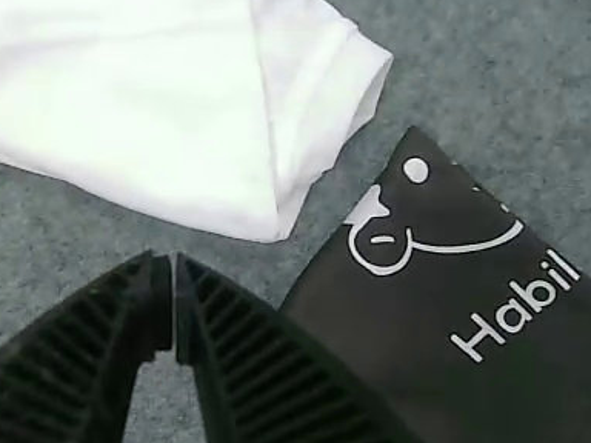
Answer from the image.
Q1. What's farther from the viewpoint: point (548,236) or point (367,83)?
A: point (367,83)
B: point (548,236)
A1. B

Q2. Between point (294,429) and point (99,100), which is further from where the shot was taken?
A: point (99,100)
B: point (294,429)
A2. A

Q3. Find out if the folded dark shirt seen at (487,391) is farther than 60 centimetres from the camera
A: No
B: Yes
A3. A

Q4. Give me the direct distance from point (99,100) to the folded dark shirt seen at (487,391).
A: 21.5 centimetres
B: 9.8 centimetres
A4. A

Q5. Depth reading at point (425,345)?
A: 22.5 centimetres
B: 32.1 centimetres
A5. B

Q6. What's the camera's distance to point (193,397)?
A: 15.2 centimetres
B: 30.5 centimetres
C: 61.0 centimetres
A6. B

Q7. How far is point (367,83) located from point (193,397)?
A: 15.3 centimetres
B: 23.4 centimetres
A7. A

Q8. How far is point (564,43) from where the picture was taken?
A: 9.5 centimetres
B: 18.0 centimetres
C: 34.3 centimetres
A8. C

